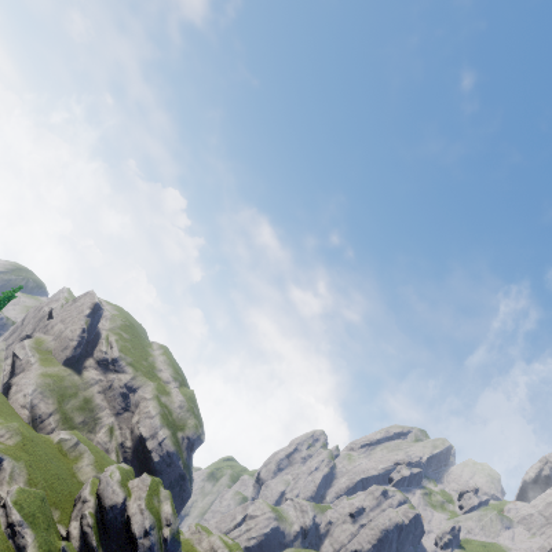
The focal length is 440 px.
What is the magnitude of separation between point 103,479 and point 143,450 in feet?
75.6

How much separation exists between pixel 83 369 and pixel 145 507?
3586cm

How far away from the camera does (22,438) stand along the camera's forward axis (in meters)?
56.3

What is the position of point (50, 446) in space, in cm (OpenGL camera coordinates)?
(-2898, -2182, -6112)

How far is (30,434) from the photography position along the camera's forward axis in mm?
58875

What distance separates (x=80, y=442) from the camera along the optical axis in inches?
2541

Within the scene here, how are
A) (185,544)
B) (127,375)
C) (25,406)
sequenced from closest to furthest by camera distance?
(185,544) → (25,406) → (127,375)

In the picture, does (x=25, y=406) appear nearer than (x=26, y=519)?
No

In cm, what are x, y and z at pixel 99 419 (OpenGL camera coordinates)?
(-2836, -2295, -7597)

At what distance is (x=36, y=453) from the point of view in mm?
56300

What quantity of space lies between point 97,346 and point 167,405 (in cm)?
1673

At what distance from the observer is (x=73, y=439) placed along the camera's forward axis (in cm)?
6413

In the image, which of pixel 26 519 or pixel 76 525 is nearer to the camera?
pixel 26 519

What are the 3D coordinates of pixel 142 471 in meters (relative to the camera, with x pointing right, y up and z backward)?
(-20.86, -30.75, -74.14)

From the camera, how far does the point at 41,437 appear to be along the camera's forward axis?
61.9 m

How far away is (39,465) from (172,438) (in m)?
24.0

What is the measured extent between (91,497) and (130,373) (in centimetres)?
3077

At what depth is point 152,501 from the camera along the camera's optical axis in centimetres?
5239

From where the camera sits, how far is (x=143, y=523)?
49.9 m

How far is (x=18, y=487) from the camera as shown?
156 feet

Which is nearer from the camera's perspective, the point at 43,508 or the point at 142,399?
the point at 43,508

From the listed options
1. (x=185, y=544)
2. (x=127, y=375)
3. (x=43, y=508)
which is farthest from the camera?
(x=127, y=375)

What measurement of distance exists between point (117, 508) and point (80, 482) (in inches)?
495
